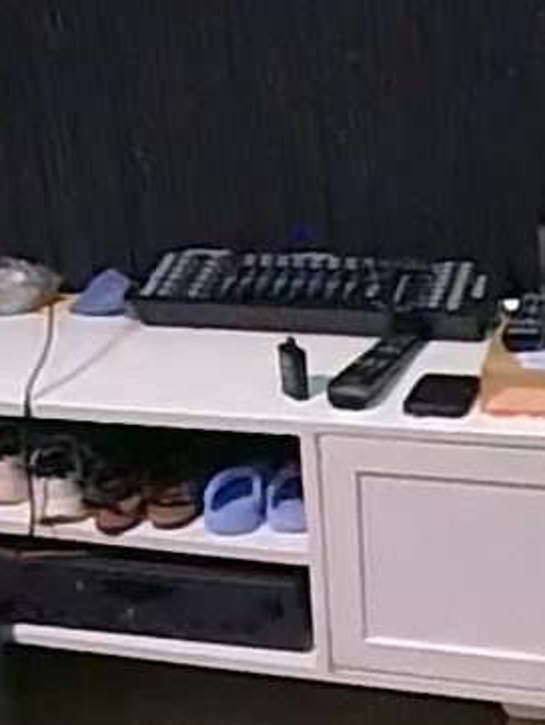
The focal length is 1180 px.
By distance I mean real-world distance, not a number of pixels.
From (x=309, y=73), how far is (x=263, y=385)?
1.399 ft

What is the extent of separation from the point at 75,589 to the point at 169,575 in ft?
0.420

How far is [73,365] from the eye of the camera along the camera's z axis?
1.468m

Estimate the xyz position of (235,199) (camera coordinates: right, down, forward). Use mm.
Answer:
(-49, -225, 1706)

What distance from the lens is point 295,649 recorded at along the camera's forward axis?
139.7 centimetres

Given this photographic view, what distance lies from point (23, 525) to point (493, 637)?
59.1 centimetres

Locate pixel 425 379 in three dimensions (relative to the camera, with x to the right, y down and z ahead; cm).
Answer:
(17.4, 1.9, 133.3)

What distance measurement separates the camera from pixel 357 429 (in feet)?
4.135

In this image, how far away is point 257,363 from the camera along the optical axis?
141.6 cm

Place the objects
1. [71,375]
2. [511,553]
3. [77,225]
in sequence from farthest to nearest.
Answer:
1. [77,225]
2. [71,375]
3. [511,553]

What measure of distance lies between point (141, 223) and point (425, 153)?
45.1 cm

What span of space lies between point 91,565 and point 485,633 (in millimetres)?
492

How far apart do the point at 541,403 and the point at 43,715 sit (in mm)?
975

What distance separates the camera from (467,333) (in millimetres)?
1451

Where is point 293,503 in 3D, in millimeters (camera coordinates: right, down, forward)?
(24, 165, 1375)

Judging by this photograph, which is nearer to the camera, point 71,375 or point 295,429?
point 295,429

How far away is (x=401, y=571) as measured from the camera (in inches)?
51.27

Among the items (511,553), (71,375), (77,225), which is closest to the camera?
(511,553)

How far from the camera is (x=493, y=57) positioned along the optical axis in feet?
4.826

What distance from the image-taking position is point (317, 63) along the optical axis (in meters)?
1.499

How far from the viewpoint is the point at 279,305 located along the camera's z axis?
1495mm
